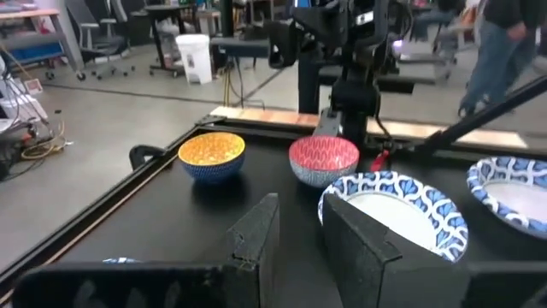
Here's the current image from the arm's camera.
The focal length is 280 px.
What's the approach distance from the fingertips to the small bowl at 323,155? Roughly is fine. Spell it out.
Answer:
forty centimetres
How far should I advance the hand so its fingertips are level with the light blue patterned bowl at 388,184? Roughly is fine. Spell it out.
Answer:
thirty centimetres
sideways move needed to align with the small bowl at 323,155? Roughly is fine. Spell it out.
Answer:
right eight centimetres
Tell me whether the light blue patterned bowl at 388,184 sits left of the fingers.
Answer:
no
